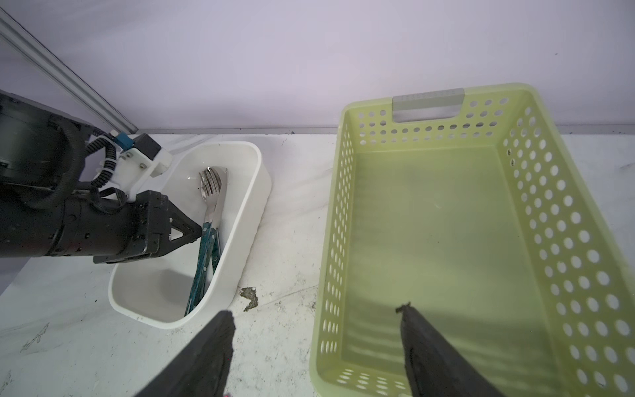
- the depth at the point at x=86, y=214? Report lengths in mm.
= 200
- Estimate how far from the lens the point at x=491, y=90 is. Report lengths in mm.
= 250
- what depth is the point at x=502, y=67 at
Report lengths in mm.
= 279
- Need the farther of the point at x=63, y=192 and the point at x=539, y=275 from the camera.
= point at x=539, y=275
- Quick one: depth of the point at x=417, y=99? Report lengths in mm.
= 274
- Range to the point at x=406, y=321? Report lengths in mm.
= 87
